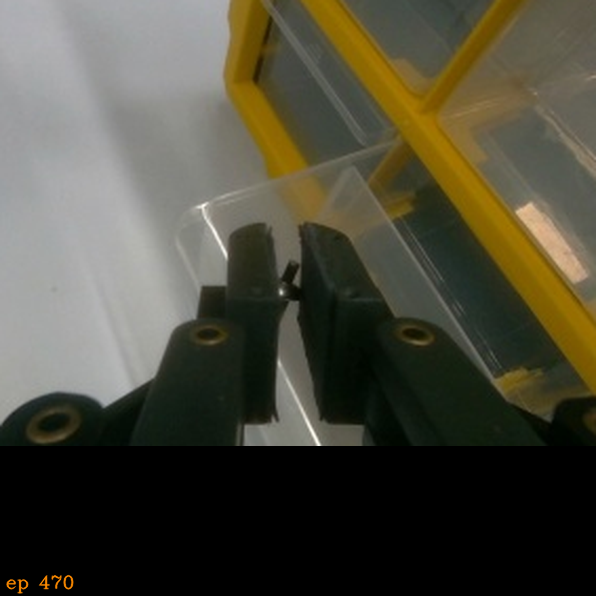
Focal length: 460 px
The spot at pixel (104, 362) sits 8.7 inches from the camera.
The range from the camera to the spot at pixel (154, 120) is 12.0 inches.
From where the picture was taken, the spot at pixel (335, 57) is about 8.7 inches away.
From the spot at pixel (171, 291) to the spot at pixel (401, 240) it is 5.2 inches.
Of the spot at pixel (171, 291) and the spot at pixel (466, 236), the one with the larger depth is the spot at pixel (171, 291).
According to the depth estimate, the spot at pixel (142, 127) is 11.7 inches from the camera.
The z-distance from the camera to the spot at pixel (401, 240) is 7.3 inches.
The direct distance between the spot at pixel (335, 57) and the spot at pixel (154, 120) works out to 5.6 inches.
